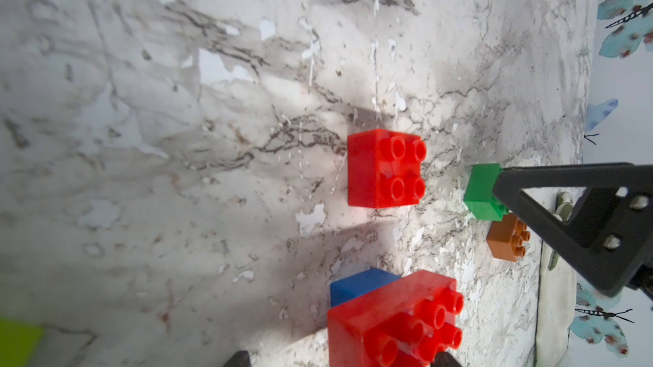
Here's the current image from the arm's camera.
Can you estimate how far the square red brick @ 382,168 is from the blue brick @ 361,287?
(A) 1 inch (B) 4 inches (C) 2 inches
C
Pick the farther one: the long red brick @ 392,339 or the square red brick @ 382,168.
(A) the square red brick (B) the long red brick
A
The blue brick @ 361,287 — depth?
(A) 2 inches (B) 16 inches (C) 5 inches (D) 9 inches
C
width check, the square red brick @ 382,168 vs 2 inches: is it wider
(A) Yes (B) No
B
